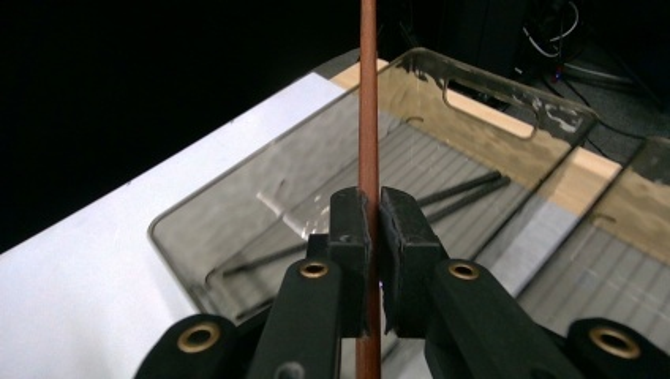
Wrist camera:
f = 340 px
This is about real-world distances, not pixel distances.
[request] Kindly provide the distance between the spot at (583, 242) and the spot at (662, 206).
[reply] About 1.9 in.
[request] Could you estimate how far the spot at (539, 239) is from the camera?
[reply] About 9.9 in.
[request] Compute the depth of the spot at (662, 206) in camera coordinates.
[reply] About 8.6 in.
